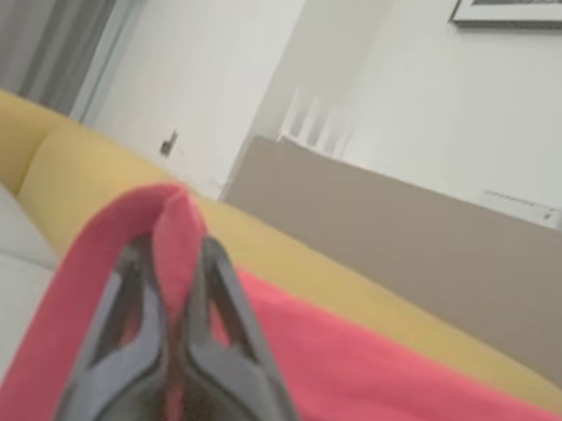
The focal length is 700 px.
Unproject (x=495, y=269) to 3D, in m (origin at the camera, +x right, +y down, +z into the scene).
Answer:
(0.355, 0.101, 1.255)

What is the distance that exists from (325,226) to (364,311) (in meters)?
0.611

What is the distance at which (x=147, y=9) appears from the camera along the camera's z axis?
320.4 cm

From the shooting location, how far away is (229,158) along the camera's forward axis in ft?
6.971

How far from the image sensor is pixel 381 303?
1.128 metres

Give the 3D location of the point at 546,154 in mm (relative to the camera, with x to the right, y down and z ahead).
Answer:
(555, -118, 1588)

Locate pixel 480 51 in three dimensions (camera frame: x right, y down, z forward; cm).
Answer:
(49.1, -39.7, 184.4)

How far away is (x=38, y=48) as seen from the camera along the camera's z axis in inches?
138.37

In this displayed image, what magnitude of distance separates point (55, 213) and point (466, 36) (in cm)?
132.5

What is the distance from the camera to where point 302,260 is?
1.288 m

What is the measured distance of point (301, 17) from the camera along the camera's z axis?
2.084 metres

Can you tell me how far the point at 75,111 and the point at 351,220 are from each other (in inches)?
95.64

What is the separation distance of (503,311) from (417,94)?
0.903 meters

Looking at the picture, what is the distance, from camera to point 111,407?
72 millimetres

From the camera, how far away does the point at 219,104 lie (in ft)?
7.524

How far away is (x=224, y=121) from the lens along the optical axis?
2.219m
